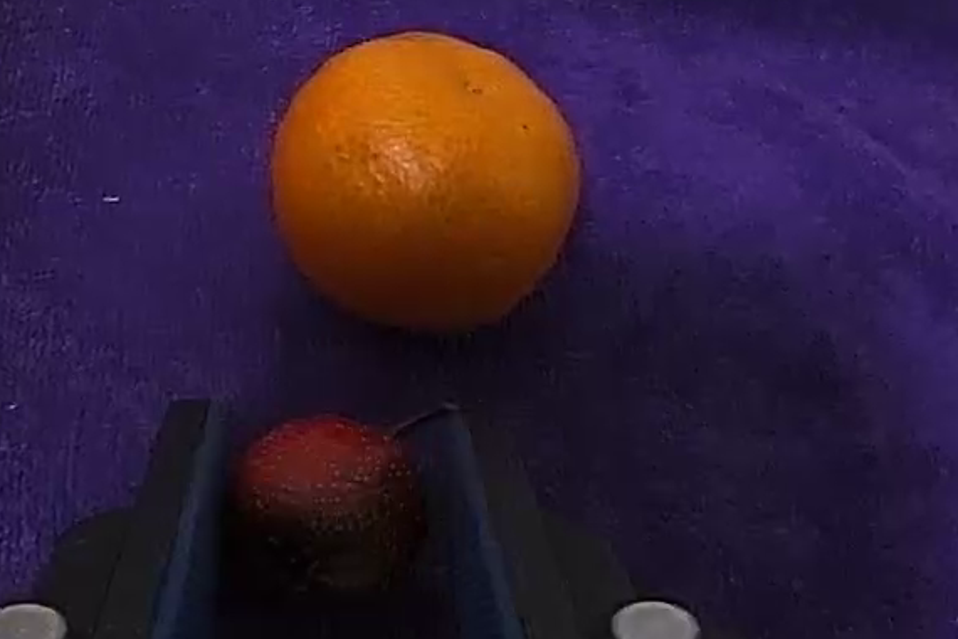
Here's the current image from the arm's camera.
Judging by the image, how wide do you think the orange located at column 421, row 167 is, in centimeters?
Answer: 4.2
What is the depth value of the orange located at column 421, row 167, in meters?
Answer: 0.131
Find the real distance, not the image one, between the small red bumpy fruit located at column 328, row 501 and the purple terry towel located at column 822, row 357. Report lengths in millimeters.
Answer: 100
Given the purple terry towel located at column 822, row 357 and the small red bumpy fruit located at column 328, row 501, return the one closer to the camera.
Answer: small red bumpy fruit
